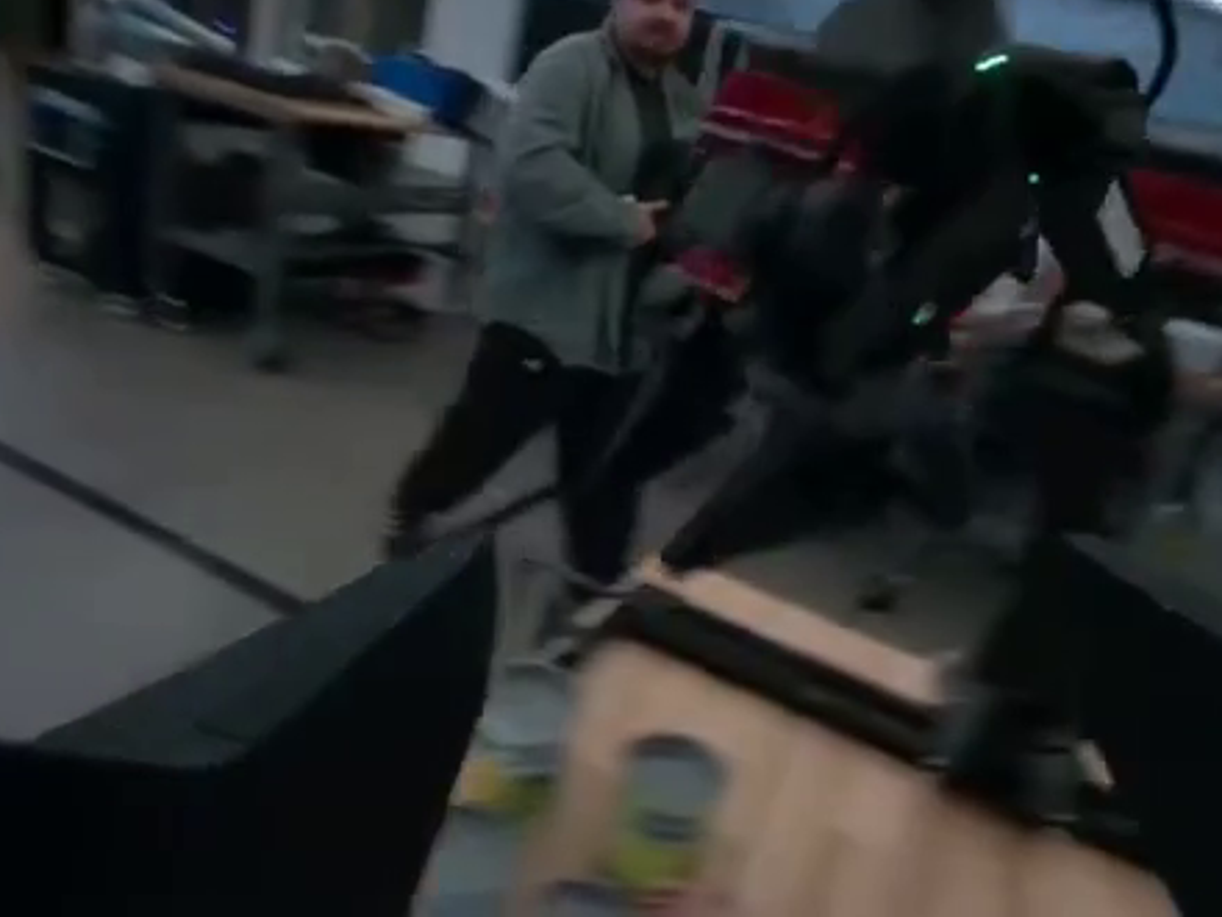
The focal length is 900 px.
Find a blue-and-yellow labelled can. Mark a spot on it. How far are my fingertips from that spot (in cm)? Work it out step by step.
Where the fingertips would meet: pixel (794, 583), depth ~ 11.0 cm
Blue-and-yellow labelled can: pixel (679, 776), depth ~ 51.9 cm
Ahead = object depth - fingertip depth = 51.9 - 11.0 = 40.9 cm
Right of the fingertips ~ -2.9 cm
Down from the fingertips ~ 18.4 cm
Straight-line distance = sqrt(ahead**2 + right**2 + down**2) = sqrt(40.9**2 + (-2.9)**2 + 18.4**2) = 44.9 cm
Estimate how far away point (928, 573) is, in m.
3.133
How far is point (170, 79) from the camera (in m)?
3.298
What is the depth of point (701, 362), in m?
0.384
